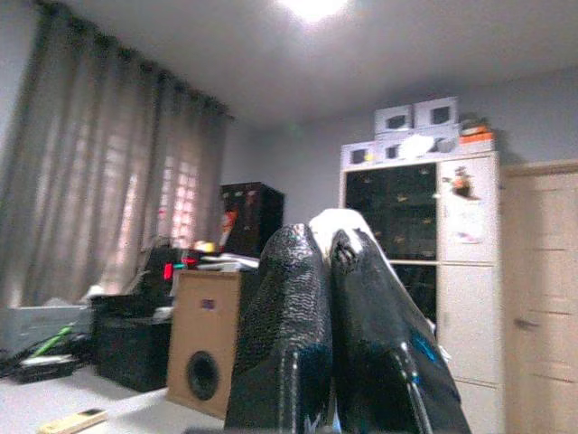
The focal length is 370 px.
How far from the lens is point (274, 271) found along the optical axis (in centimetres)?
7.1

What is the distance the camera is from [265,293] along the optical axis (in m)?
0.068

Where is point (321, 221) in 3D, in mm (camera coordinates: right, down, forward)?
(9, 1, 96)

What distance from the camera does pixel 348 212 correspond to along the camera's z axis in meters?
0.099

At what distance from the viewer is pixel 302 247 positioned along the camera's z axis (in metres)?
0.076

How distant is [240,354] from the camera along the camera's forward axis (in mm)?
63

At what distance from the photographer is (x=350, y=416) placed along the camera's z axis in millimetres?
63

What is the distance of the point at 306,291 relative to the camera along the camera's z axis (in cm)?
6.6

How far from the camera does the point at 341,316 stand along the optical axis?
0.068m

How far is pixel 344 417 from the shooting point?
2.52 inches
